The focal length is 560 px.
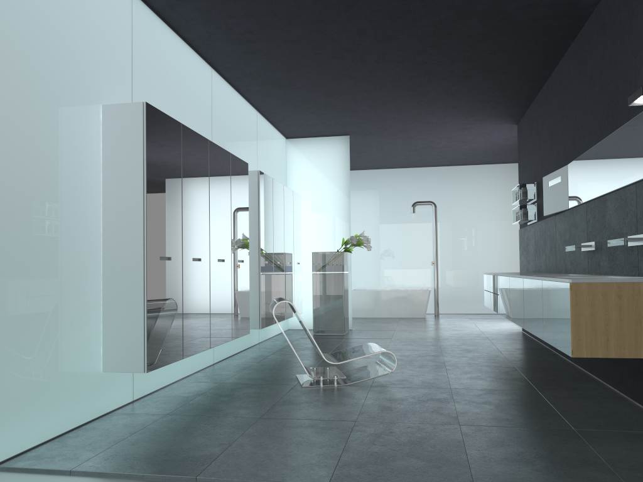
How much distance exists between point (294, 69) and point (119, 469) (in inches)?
215

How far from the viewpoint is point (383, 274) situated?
1445 cm

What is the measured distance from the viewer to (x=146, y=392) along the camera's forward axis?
530 centimetres

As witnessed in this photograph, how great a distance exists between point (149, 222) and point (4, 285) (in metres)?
1.30

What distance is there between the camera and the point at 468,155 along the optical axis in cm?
1303

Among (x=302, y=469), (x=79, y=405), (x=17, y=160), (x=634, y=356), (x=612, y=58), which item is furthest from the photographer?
(x=612, y=58)

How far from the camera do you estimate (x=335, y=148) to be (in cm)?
1086

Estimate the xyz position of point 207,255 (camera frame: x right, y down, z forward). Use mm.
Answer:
(-1190, 27, 5813)

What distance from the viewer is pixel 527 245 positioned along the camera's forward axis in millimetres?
9361

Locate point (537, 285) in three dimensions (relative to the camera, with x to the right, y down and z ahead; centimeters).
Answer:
(198, 30, 511)

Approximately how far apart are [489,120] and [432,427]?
715cm

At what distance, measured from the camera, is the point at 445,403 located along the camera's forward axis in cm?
482

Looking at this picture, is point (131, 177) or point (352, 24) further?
point (352, 24)

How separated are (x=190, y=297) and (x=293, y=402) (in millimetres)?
1422

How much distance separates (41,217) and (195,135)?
204 cm

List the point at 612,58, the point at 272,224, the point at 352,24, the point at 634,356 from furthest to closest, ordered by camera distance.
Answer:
the point at 272,224, the point at 352,24, the point at 612,58, the point at 634,356

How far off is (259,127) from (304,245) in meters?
2.67

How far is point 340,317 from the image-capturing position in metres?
9.95

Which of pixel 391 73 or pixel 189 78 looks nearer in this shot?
pixel 189 78

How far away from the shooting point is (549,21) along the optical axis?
593 centimetres

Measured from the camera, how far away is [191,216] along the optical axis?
543cm

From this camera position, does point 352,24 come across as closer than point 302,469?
No

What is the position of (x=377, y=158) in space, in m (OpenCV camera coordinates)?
(1.33, -2.24, 13.18)
